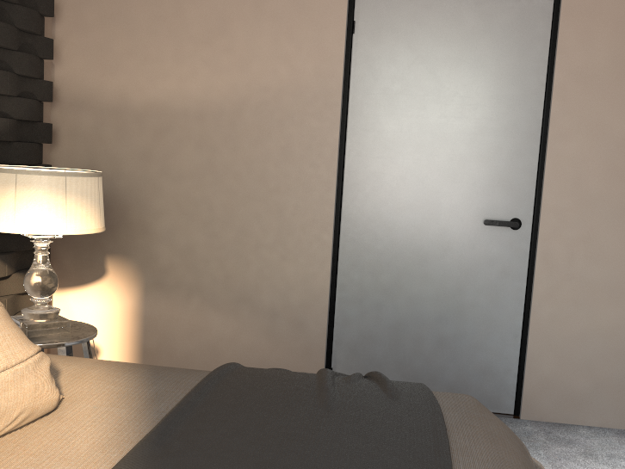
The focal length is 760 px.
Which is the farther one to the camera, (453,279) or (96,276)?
(96,276)

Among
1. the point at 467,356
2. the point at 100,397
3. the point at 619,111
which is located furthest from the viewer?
the point at 467,356

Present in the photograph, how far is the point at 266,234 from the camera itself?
3815 mm

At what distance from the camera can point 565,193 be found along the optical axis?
356cm

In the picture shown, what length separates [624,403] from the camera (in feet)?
11.8

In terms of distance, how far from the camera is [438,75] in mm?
3661

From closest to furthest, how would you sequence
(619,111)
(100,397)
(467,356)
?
(100,397), (619,111), (467,356)

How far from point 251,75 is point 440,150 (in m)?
0.99

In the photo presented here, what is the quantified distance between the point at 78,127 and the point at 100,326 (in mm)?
1026

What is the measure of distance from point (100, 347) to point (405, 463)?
9.36ft

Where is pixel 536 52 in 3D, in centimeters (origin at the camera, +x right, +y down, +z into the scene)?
(107, -86, 358)

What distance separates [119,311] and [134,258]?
30 cm

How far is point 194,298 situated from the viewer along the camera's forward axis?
3908mm

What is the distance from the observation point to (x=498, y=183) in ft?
12.0

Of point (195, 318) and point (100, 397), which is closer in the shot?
point (100, 397)

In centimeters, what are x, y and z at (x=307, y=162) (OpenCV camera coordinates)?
(-2, -36, 375)

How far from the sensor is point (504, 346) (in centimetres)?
372

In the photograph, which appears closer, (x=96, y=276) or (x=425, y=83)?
(x=425, y=83)

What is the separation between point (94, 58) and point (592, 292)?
107 inches

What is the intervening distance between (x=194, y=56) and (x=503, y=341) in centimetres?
208

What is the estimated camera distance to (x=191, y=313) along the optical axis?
12.8 ft

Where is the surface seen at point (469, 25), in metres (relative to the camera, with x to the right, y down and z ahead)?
(0.75, -1.00, 3.62)

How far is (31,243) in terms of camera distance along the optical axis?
12.0 ft
